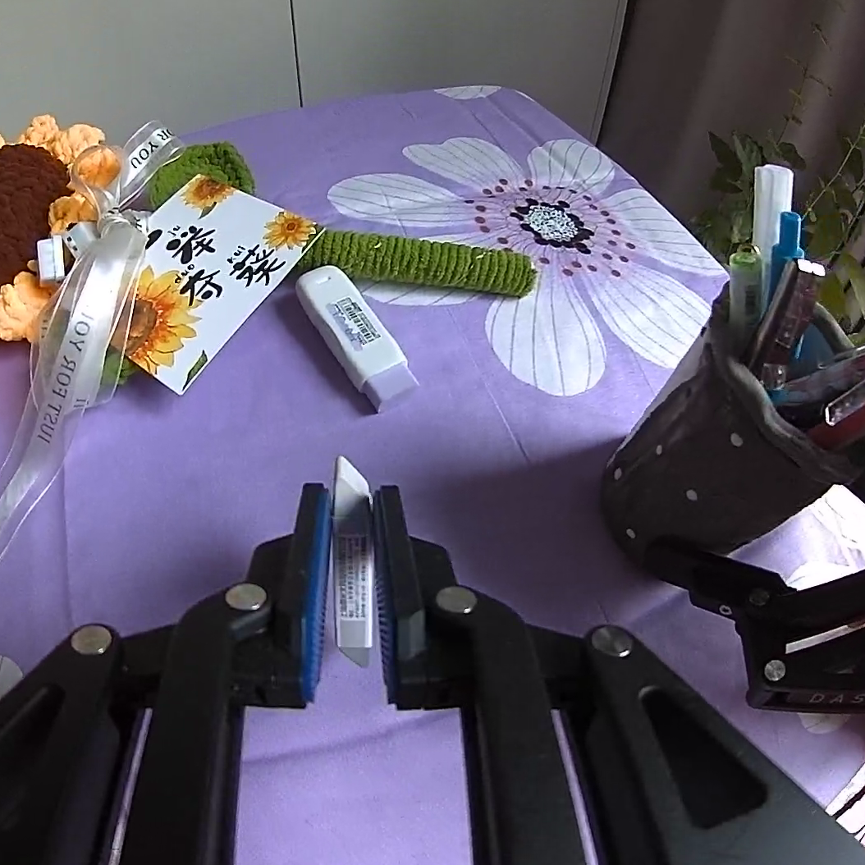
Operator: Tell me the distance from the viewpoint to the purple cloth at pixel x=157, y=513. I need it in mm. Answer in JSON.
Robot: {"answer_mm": 184}
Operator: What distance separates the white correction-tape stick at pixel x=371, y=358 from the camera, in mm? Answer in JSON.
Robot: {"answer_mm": 209}
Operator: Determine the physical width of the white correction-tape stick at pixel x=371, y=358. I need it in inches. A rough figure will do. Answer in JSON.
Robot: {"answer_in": 1}
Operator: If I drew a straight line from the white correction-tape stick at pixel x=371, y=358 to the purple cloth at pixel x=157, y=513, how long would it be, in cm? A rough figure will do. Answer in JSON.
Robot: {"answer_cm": 11}
